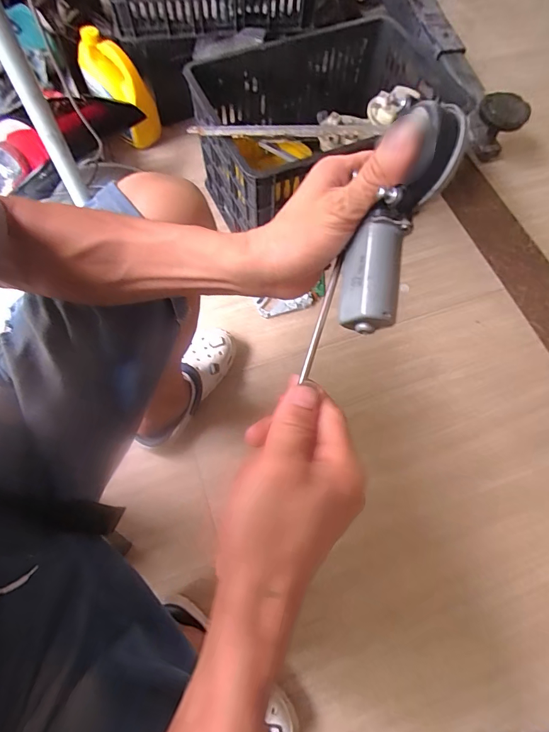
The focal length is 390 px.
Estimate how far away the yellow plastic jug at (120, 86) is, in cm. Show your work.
Edges: (80, 29), (156, 143)
True span ≈ 32.8 cm
Span in the image = √((156 - 80)² + (143 - 29)²) = 137 px
Depth = focal length · true span / span in the image = 390 · 32.8 / 137 = 93.4 cm
